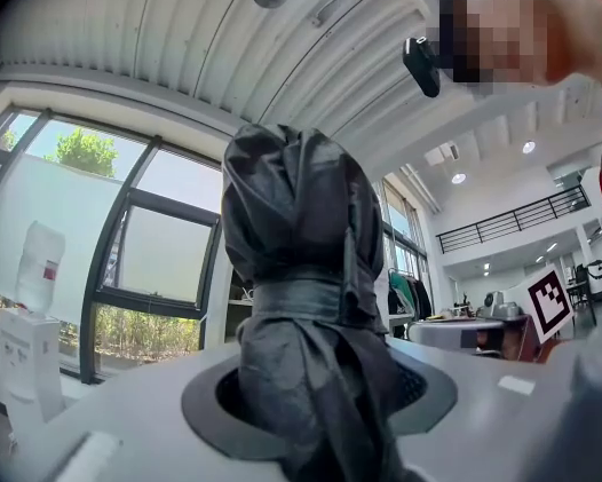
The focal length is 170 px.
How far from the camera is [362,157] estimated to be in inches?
80.73

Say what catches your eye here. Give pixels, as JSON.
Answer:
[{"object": "umbrella", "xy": [301, 339]}]

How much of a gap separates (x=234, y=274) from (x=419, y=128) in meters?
2.162

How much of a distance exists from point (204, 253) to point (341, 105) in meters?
1.982

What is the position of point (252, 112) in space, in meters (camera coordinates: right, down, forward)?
(-0.538, -1.344, 1.600)

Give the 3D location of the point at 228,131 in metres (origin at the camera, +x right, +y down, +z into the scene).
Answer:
(-0.750, -1.104, 1.564)

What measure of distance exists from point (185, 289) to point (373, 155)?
2.450 meters

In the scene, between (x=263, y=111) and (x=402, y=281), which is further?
(x=402, y=281)

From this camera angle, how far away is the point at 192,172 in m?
1.667

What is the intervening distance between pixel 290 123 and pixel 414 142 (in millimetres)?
1351

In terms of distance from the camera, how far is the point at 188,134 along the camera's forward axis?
145.3 cm

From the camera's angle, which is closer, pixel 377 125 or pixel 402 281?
pixel 377 125

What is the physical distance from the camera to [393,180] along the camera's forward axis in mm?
4913

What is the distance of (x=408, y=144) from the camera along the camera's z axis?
59.57 inches

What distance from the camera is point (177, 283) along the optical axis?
1342mm

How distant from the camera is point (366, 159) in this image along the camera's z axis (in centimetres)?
199.4

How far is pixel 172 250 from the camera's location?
1.382 m
